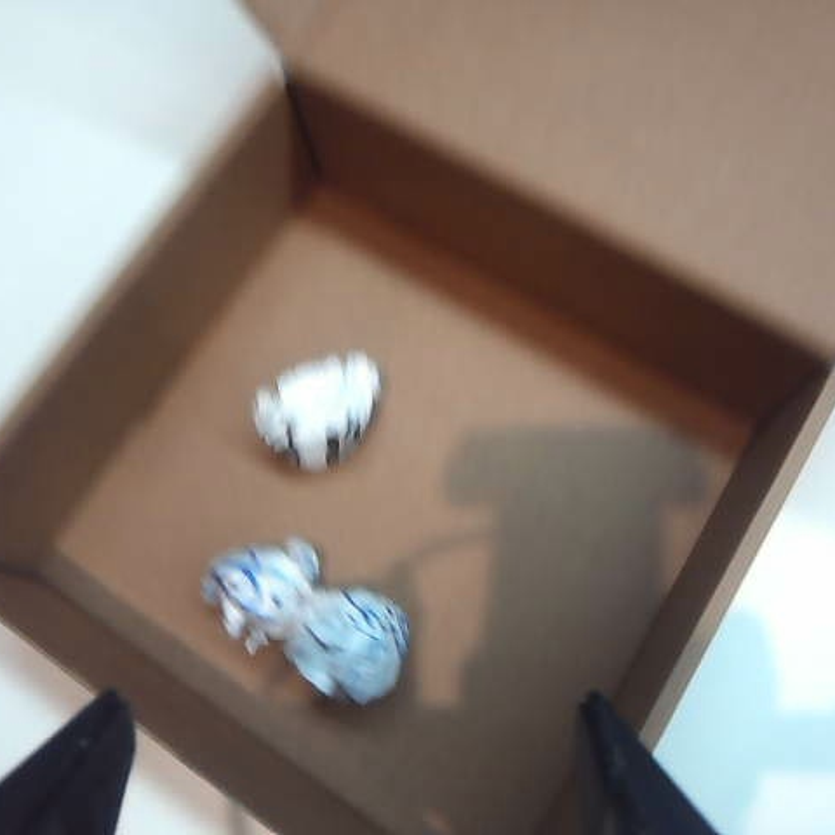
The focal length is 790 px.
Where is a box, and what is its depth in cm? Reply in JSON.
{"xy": [602, 227], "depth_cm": 24.0}
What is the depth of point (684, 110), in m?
0.248
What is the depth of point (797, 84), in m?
0.244
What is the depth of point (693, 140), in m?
0.246
